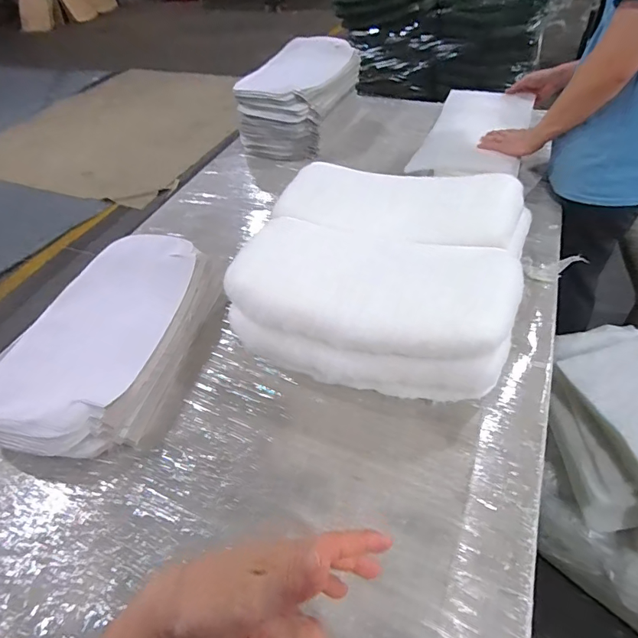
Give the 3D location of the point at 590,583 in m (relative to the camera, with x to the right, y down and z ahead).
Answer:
(0.641, 0.623, 1.026)

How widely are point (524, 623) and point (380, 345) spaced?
385 mm

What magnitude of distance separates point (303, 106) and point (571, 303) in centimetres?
91.6

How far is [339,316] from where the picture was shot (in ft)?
2.13

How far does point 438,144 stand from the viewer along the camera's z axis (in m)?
1.20

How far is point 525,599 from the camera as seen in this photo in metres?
0.54

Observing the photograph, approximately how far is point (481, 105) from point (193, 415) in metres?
1.21

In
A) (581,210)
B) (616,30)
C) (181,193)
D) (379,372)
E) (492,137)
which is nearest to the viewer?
(379,372)

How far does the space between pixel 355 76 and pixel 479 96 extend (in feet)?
1.30

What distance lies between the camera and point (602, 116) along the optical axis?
88.6 cm

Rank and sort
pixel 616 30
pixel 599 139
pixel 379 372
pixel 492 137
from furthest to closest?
pixel 492 137 > pixel 599 139 > pixel 616 30 > pixel 379 372

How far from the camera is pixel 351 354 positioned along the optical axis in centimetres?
67.1

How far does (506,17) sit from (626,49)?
54.69 inches

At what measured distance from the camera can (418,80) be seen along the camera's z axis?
7.572ft

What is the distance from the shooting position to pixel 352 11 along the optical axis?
206.5 centimetres

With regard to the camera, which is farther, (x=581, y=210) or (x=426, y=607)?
(x=581, y=210)

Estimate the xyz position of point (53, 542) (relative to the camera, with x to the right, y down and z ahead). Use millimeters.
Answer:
(-373, 315, 613)

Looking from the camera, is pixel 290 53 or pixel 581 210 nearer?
pixel 581 210

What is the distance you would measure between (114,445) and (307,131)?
96.5 centimetres

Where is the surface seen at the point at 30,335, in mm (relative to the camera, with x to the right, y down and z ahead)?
(-540, 31, 813)

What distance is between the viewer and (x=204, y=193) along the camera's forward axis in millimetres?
1312

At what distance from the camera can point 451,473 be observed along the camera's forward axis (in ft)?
2.06

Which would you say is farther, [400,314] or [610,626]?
[610,626]
